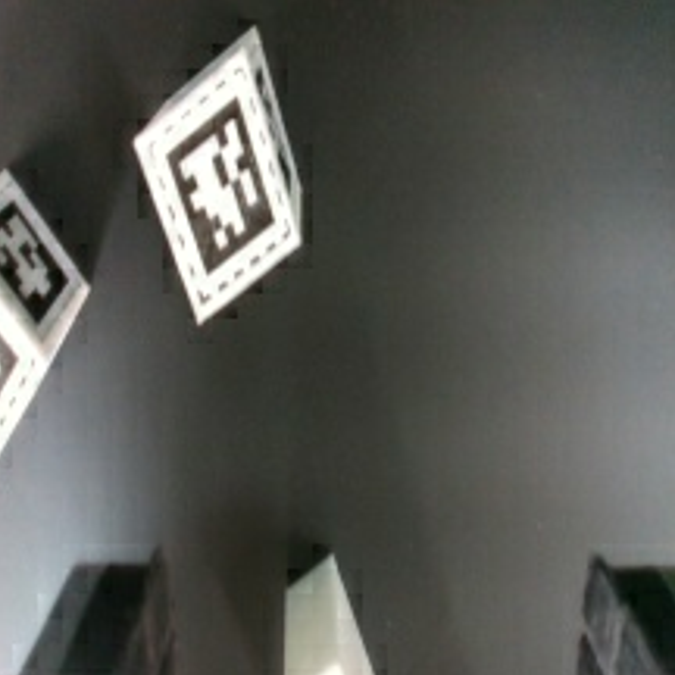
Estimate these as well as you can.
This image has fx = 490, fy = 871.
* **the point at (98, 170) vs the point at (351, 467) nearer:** the point at (98, 170)
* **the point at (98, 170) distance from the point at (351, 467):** 10.1 cm
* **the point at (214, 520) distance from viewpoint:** 18.3 cm
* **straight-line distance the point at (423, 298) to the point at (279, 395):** 5.4 cm
